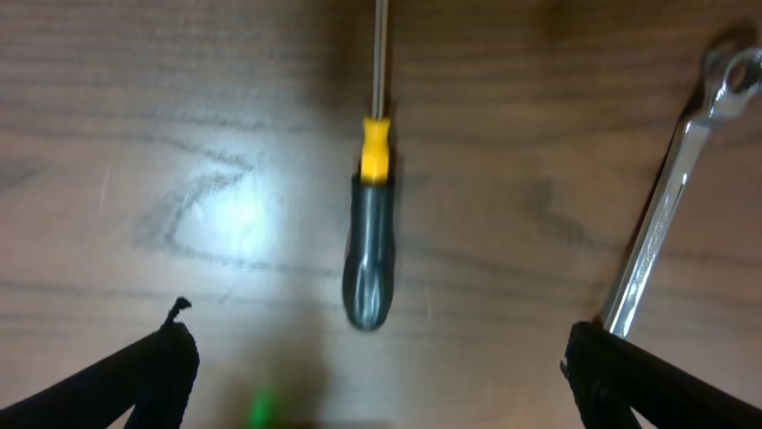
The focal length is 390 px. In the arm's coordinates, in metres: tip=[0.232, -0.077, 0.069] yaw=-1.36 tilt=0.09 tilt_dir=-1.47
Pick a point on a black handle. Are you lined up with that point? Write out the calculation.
Black handle: pixel (369, 268)
Spot straight below the gripper: (363, 226)
Error right in the picture ≈ 0.002 m
Error up in the picture ≈ -0.020 m
Picture right, in the arm's axes = (cos(yaw), sin(yaw)) = (cos(-1.36), sin(-1.36)) = (0.209, -0.978)
Picture up, in the arm's axes = (-sin(yaw), cos(yaw)) = (0.978, 0.209)
Move = error right × picture right + error up × picture up = 0.002 × (0.209, -0.978) + (-0.020) × (0.978, 0.209) = (-0.019, -0.006) m
New position = tip + move = (0.232, -0.077) + (-0.019, -0.006) = (0.213, -0.083) m
Distance to move = √((-0.019)² + (-0.006)²) = 0.01992 m
Lined up (within 0.02 m)? 0.01992 < 0.02, so yes
